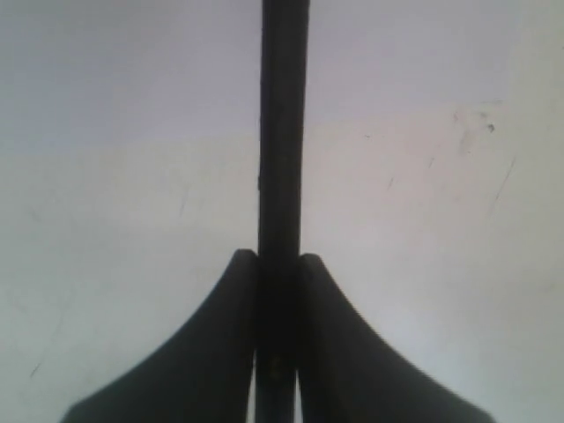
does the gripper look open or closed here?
closed or nearly closed

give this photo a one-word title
closeup

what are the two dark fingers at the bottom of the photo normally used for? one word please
gripping

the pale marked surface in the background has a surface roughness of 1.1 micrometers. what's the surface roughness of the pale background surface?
the pale background surface has a roughness of 1.1 micrometers.

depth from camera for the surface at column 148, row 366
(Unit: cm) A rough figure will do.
7

